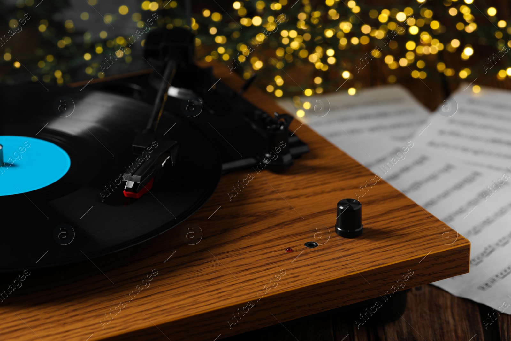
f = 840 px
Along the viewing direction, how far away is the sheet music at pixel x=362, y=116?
Roughly 108.5 centimetres.

